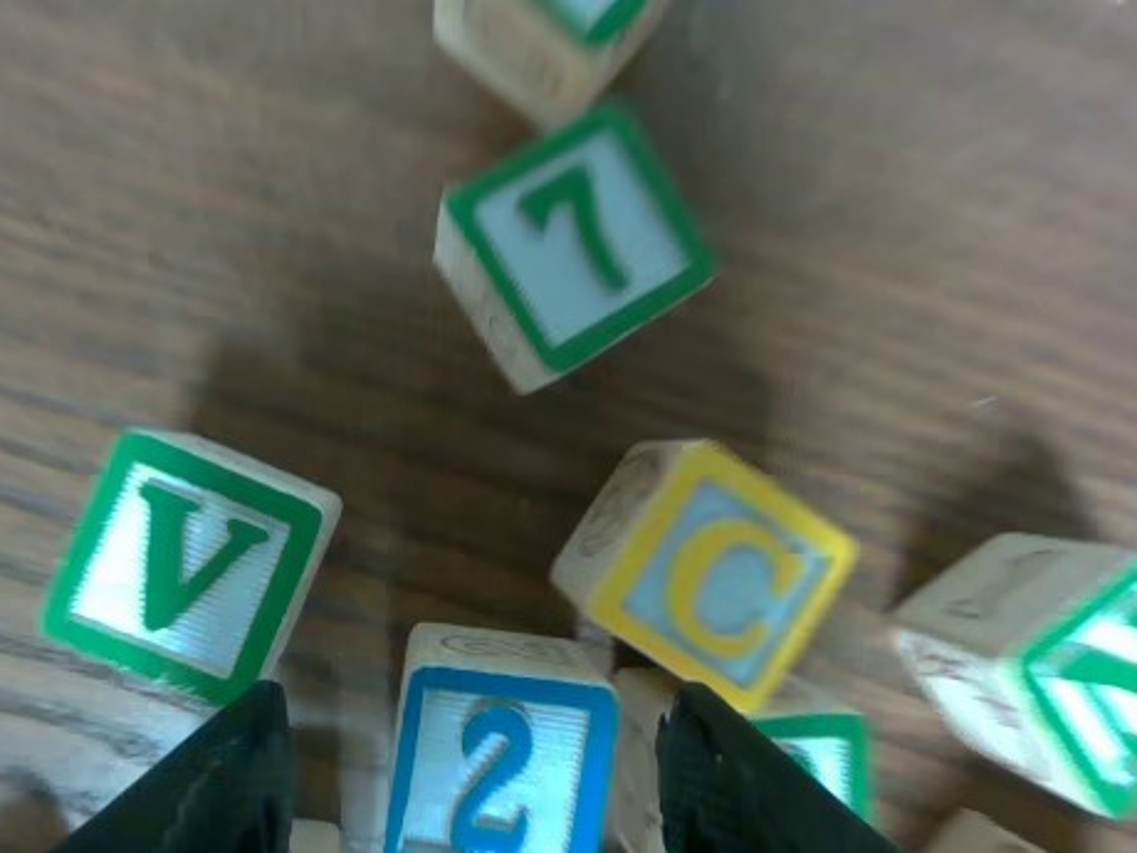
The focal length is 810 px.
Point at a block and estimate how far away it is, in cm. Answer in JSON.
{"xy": [572, 258], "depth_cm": 11.2}
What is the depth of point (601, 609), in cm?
11.2
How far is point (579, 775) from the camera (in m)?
0.111
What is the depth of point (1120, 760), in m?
0.117
